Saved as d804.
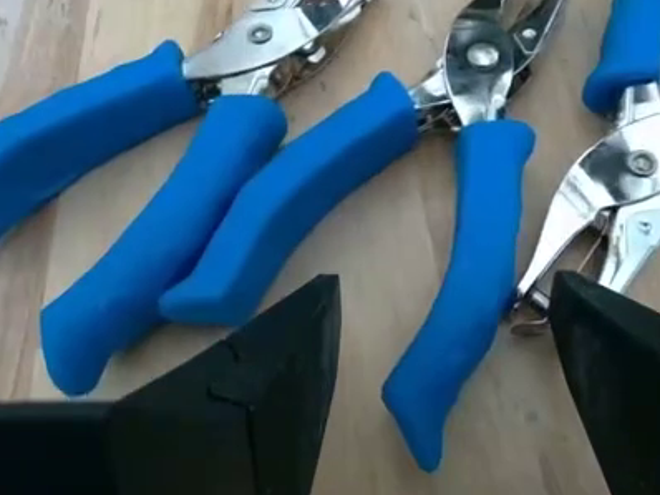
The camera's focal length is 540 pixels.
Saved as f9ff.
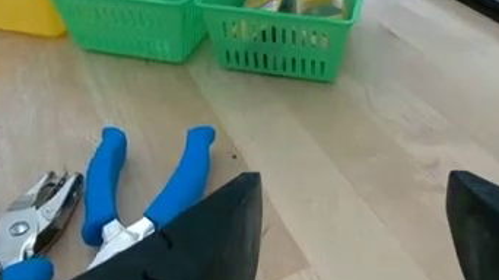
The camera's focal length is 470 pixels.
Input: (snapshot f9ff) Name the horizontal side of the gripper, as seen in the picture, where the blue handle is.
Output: Left
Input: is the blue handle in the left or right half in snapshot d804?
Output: Right
